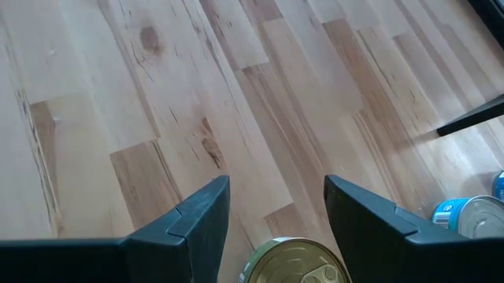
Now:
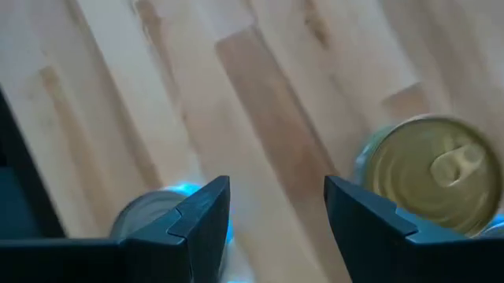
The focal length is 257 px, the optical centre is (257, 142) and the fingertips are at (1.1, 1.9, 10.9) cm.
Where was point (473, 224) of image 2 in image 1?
out of view
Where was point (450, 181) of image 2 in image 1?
out of view
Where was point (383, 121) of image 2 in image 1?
[265, 237]
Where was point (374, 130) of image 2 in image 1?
[256, 246]
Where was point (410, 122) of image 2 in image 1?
[285, 241]
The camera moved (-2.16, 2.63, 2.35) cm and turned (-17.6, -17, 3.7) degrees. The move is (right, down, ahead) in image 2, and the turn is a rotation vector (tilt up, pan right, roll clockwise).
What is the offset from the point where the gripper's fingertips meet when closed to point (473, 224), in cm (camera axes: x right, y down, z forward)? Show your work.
In image 1: out of view, so can't triangulate
Depth by eye ~ 16.3 cm
Right of the camera ~ 13.9 cm
Down from the camera ~ 5.3 cm
Offset = (right, down, depth) - fingertips = (13.9, 5.3, 16.3) - (1.1, 1.9, 10.9) = (12.8, 3.4, 5.4) cm
Between the fingers? no
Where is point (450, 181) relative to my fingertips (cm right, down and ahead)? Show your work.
In image 1: out of view, so can't triangulate
Depth by eye ~ 16.4 cm
Right of the camera ~ 12.5 cm
Down from the camera ~ 2.5 cm
Offset = (right, down, depth) - fingertips = (12.5, 2.5, 16.4) - (1.1, 1.9, 10.9) = (11.4, 0.6, 5.5) cm
Between the fingers? no
